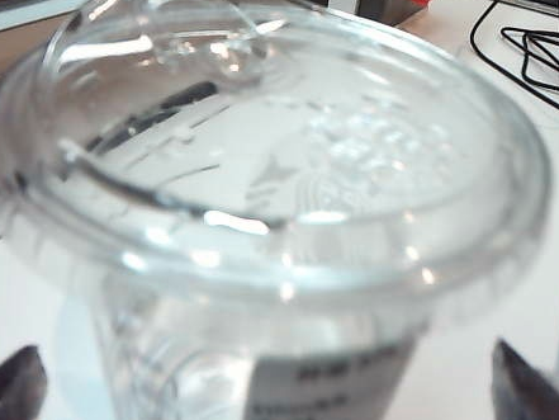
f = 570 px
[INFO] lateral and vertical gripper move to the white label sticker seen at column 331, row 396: 1.1 cm right / 0.3 cm down
